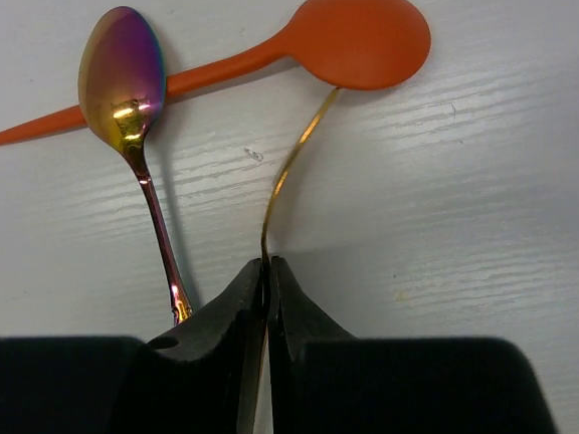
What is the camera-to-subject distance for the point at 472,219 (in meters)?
0.139

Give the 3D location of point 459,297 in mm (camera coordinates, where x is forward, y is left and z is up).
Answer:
(143, -61, -29)

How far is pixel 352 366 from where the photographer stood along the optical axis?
33 mm

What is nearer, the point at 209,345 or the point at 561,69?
the point at 209,345

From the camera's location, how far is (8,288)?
0.539 feet

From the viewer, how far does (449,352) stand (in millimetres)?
34

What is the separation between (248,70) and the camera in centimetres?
13.7

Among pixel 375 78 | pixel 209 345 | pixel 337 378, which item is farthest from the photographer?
pixel 375 78

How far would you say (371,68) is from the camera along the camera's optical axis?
12.8 cm

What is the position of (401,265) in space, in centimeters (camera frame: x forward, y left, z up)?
(14.4, -4.0, -1.8)

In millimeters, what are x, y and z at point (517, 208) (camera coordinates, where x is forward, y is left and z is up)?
(137, -78, 3)

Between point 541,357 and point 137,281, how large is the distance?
0.153 metres

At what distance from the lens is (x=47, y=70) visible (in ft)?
0.493

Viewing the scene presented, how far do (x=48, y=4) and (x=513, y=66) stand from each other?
16.9 cm

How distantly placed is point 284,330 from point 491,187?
95 mm

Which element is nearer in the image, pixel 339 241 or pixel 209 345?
pixel 209 345

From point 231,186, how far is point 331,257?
1.78 inches

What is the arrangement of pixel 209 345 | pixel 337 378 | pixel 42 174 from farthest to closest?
pixel 42 174, pixel 209 345, pixel 337 378

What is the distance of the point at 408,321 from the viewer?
0.479 ft

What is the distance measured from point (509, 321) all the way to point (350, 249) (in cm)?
6.2

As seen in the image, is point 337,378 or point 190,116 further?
point 190,116

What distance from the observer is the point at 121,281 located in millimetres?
158

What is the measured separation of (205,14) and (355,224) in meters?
0.092
